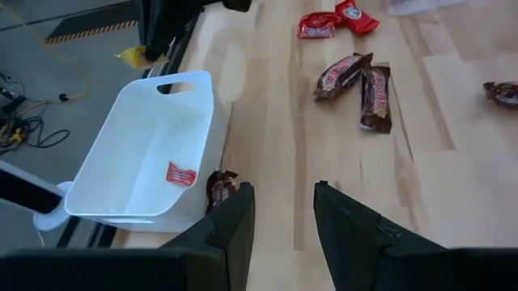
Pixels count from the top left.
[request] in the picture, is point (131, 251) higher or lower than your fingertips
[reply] In the picture, point (131, 251) appears lower than the fingertips.
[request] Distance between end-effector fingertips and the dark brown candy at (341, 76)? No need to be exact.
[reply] About 28 centimetres.
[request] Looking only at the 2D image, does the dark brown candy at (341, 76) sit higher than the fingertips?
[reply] Yes.
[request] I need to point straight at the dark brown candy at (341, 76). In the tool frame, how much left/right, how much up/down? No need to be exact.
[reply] Move the gripper 9 centimetres right and 3 centimetres up.
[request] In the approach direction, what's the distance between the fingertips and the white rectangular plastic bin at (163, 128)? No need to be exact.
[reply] 29 centimetres in the pointing direction.
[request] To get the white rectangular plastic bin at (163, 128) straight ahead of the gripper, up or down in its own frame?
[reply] It's down.
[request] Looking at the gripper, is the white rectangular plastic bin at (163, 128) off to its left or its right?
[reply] That's left.
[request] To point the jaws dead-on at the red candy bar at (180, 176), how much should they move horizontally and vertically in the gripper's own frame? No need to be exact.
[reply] To center the red candy bar at (180, 176) on the tool axis, the gripper moves 11 centimetres left and 9 centimetres down.
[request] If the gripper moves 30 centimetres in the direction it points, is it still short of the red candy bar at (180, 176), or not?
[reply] no
